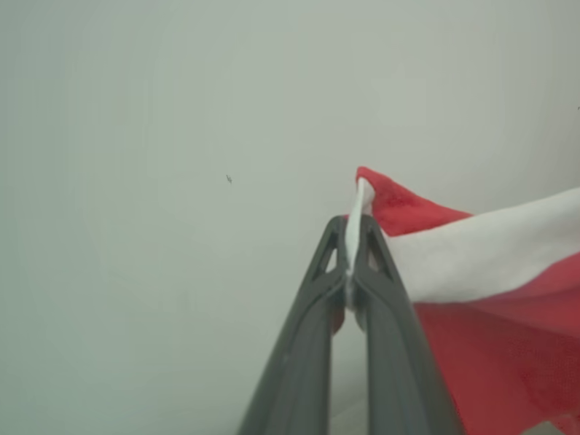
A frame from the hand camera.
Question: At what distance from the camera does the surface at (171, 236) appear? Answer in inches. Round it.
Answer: 16 in

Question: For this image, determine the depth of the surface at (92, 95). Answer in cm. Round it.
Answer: 36 cm

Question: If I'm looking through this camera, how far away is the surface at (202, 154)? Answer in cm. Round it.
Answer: 40 cm

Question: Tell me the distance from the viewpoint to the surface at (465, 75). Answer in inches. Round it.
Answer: 18 in

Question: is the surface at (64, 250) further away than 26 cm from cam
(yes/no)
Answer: yes

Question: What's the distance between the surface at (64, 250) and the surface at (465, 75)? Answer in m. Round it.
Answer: 0.53 m

